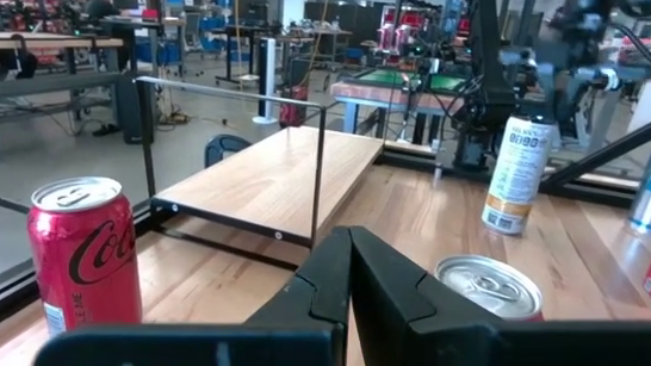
Is it the case that the surface at (x=471, y=86) lies farther from the camera than the surface at (x=204, y=74)? Answer yes or no.
No
Is it the case that the surface at (x=533, y=211) lies farther from the camera than the surface at (x=160, y=155)? Answer yes or no.
No
Checking: how far is the surface at (x=95, y=56) from my camera right now?
3.5 m
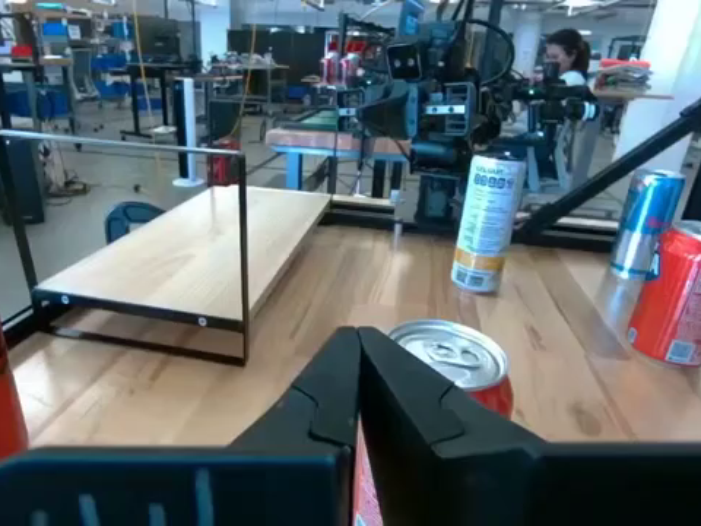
Is it the case that the surface at (x=403, y=424) lies farther from the camera than the surface at (x=567, y=428)? Answer yes or no.
No
Is it the case that the surface at (x=453, y=48) lies farther from the camera than the surface at (x=346, y=149)? Answer yes or no.
No
Checking: how far is the surface at (x=663, y=319) from my camera right now?
0.4 m
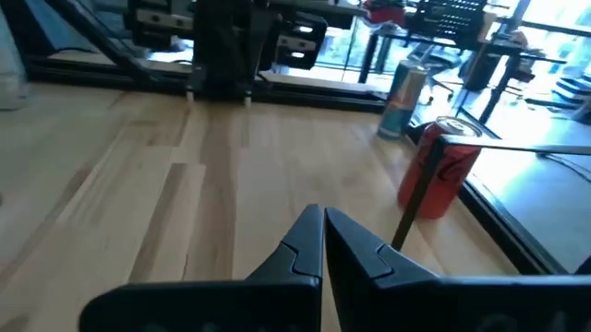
Is it the case that the surface at (x=478, y=104) lies farther from the camera than the surface at (x=248, y=240)? Answer yes or no.
Yes
Is it the case that the surface at (x=4, y=304) lies farther from the camera than the surface at (x=190, y=197)? Answer yes or no.
No
Checking: how far is the surface at (x=543, y=161) from my camera right now?
2.6 m
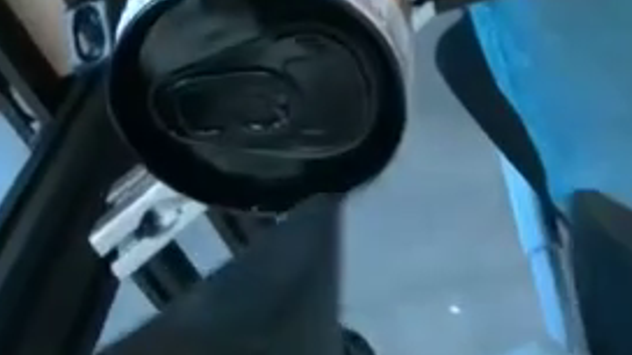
Is it the case that the surface at (x=191, y=325) lies farther from the camera than the surface at (x=400, y=103)? Answer yes or no.
No
Is it the case that the surface at (x=154, y=131) lies farther from the camera than the surface at (x=210, y=337)? Answer yes or no.
Yes
Checking: how far is the surface at (x=595, y=274) from my camera right now?
0.1 m
